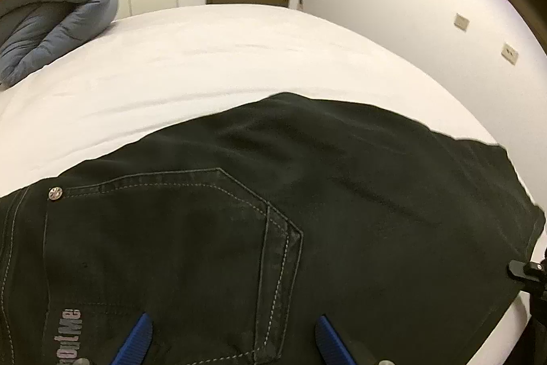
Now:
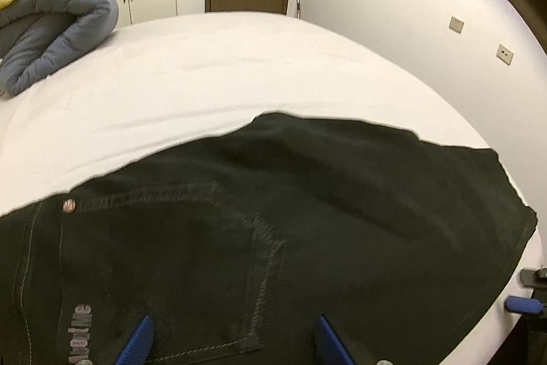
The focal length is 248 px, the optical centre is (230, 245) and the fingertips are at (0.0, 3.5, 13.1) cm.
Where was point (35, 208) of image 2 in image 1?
[19, 195]
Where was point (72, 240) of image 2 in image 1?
[58, 231]
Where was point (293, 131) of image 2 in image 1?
[303, 113]
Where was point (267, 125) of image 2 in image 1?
[276, 105]
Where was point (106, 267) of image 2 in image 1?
[98, 264]
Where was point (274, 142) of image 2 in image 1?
[284, 124]
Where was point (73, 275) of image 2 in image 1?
[59, 274]
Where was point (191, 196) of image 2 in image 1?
[193, 182]
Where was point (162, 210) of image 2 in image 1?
[161, 198]
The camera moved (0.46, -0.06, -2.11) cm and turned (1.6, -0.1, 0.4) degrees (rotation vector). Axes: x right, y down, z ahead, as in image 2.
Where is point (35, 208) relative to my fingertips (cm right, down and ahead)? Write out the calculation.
In image 1: (19, 195)
Lens distortion: too large to triangulate
Estimated depth ≈ 14.6 cm
Right of the camera ≈ -15.0 cm
Down from the camera ≈ -2.9 cm
From the fingertips = (right, down, depth) - fingertips = (-15.0, -2.9, 14.6) - (0.0, 3.5, 13.1) = (-15.0, -6.4, 1.5) cm
Would the fingertips close on that exact spot? no
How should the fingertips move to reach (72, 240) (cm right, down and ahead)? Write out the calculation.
In image 1: (58, 231)
Lens distortion: too large to triangulate
Estimated depth ≈ 14.2 cm
Right of the camera ≈ -10.6 cm
Down from the camera ≈ -0.3 cm
From the fingertips = (right, down, depth) - fingertips = (-10.6, -0.3, 14.2) - (0.0, 3.5, 13.1) = (-10.6, -3.8, 1.1) cm
Would the fingertips close on that exact spot? no
